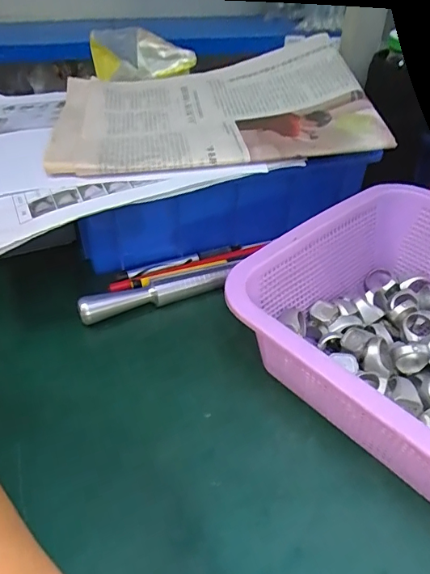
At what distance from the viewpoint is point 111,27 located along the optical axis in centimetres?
119.6

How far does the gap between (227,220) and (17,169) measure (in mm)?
280

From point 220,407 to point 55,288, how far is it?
0.18 meters

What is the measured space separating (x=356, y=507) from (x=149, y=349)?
176 mm

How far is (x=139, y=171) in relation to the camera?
357mm

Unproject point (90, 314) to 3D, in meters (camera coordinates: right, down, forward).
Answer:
(-0.097, 0.021, 0.355)

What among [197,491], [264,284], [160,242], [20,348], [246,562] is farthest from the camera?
[160,242]

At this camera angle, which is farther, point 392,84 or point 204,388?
point 392,84

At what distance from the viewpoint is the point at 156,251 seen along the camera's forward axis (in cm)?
42.8

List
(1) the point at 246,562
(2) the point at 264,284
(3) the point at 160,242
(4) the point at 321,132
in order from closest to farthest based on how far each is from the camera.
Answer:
(1) the point at 246,562, (2) the point at 264,284, (4) the point at 321,132, (3) the point at 160,242

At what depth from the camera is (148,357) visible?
34.2cm

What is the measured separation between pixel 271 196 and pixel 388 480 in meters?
0.24

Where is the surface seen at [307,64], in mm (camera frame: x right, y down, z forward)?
(90, -217, 447)

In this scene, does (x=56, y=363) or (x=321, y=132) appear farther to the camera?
(x=321, y=132)

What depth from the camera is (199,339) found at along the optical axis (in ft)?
1.17

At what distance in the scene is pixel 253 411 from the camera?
31.3cm

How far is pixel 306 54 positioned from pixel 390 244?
0.21 m

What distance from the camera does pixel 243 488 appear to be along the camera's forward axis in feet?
0.89

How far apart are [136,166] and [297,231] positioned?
13.5cm

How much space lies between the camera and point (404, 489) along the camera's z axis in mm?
272

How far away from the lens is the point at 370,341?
308mm

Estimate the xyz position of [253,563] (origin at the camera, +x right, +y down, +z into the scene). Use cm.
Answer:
(2.0, 14.6, 24.3)

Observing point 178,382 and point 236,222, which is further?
point 236,222
